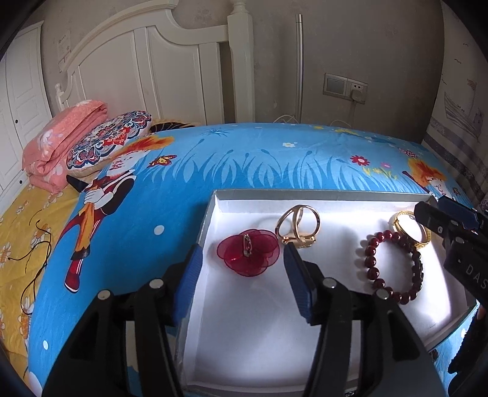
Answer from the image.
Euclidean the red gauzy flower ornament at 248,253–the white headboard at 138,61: 93.2 centimetres
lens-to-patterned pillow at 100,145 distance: 43.3 centimetres
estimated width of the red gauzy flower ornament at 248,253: 4.5 centimetres
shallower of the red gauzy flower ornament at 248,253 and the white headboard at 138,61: The red gauzy flower ornament
